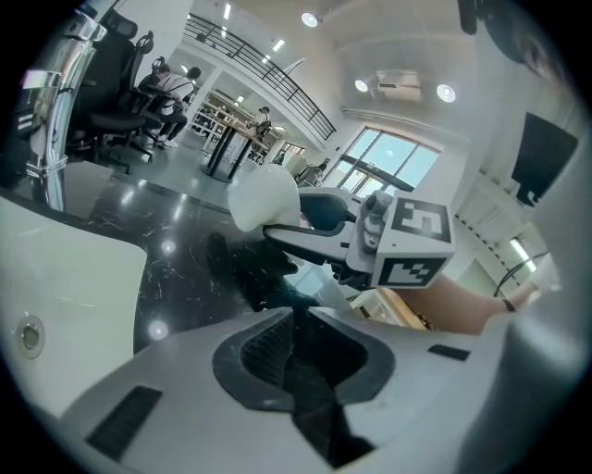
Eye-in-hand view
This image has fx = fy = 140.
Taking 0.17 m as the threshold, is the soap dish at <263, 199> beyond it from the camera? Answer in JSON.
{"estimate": false}

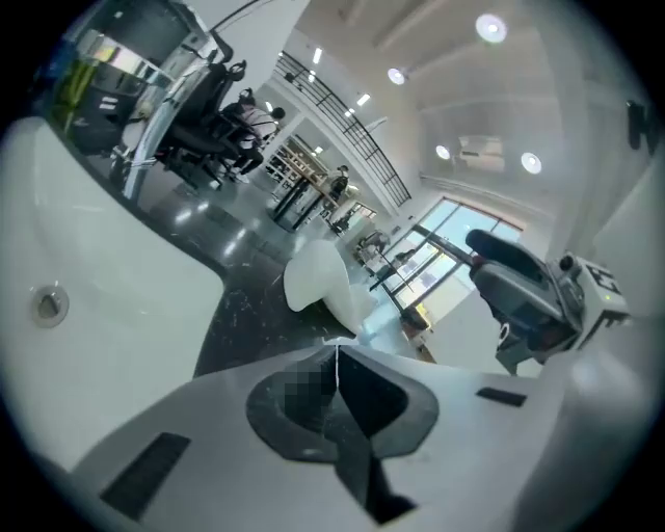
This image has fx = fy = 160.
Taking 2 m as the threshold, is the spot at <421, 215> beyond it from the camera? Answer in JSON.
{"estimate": true}

